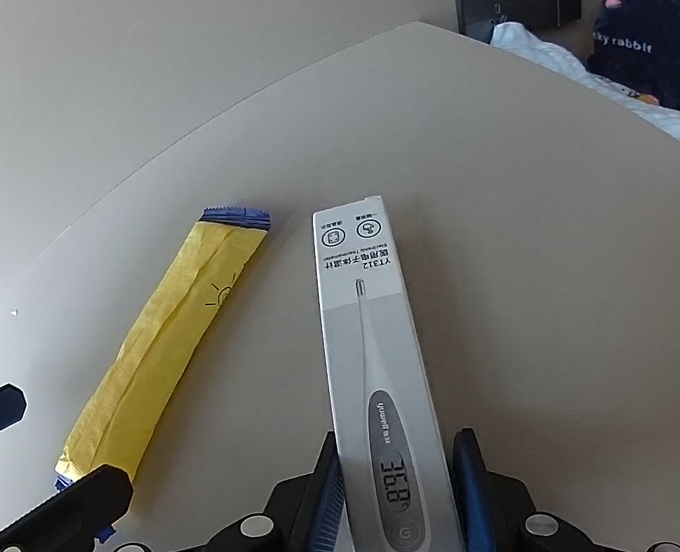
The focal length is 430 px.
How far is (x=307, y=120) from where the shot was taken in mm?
251

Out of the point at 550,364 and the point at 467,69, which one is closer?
the point at 550,364

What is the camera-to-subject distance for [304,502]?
83 mm

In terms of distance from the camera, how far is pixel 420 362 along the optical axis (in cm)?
11.2

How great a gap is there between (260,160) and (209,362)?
0.407 ft

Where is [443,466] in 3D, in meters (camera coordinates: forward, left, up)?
(0.094, -0.024, -0.046)

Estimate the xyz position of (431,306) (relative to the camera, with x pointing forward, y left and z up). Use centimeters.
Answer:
(15.2, -3.3, -1.1)

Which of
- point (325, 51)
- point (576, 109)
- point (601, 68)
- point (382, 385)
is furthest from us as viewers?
point (601, 68)

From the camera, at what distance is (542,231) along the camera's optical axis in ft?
0.52

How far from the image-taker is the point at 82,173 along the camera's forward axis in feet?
0.86

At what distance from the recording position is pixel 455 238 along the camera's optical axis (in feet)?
0.55

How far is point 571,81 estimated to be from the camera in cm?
21.6

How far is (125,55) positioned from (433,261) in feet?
0.78

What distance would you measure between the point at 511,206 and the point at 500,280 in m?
0.04

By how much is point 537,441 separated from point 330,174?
0.508ft

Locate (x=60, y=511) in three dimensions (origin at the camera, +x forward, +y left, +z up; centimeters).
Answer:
(8.8, 8.1, -6.0)

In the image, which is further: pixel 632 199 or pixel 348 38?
pixel 348 38

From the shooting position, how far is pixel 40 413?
0.600 feet

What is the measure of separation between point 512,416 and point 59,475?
20.0 centimetres

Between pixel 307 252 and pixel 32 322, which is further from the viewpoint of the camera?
pixel 32 322

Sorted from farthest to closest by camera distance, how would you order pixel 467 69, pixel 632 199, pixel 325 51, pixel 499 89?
1. pixel 325 51
2. pixel 467 69
3. pixel 499 89
4. pixel 632 199

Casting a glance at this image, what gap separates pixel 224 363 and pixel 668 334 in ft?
0.55

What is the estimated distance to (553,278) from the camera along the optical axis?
14.4cm
